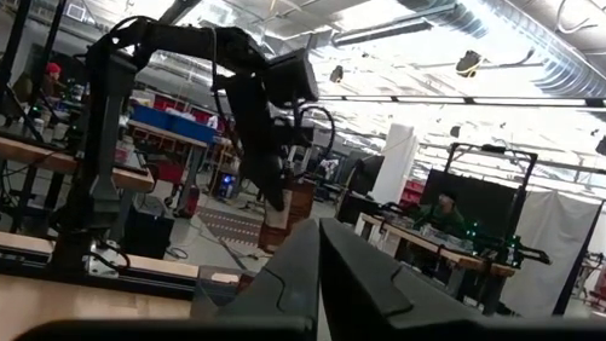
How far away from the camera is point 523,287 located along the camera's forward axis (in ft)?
16.16

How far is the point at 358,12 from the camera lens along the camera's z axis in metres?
4.51

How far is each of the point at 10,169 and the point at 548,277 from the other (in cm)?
549.3

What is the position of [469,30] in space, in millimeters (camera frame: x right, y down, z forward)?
(1410, -1187, 3417)

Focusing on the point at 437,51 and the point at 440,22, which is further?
the point at 437,51

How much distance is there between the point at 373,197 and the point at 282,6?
2633 millimetres

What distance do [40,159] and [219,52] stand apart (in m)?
1.62

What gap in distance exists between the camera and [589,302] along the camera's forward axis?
4.82 metres

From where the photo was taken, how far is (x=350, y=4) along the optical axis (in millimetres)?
4401

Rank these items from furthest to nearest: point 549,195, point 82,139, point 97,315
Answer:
point 549,195 > point 82,139 > point 97,315

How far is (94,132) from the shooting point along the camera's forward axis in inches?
25.05

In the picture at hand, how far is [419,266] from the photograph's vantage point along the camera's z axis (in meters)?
3.63

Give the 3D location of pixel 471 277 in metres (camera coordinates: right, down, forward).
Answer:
(1.411, 0.906, 3.391)

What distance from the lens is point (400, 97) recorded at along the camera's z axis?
218.19 inches

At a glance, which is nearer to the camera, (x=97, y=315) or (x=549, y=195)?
(x=97, y=315)

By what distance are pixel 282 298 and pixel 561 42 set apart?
4351 millimetres

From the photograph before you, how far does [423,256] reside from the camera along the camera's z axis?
3.60m

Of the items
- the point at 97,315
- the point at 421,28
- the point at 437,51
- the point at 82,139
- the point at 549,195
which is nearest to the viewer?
the point at 97,315

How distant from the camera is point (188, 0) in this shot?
3836 millimetres

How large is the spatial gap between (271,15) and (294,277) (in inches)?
212.66

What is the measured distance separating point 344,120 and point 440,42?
174.8 centimetres

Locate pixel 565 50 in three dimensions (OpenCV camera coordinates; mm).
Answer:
(2322, -1068, 3625)

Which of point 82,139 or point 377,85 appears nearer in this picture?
point 82,139
